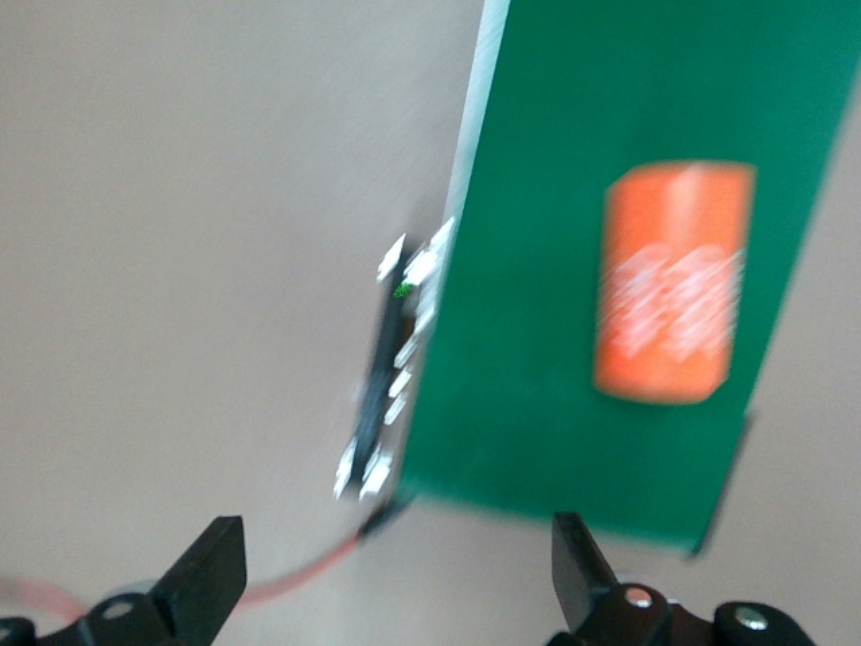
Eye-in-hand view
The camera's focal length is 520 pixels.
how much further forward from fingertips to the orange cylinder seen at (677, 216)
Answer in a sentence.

The axial distance from the jaws to the orange cylinder seen at (677, 216) is 0.048 meters.

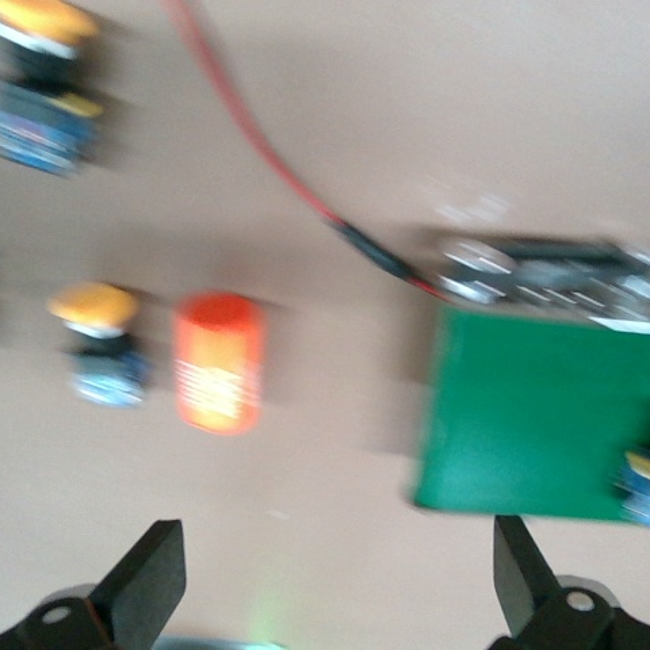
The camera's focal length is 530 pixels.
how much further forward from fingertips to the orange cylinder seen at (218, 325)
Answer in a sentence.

The axial distance from the jaws to the orange cylinder seen at (218, 325) is 0.152 meters.

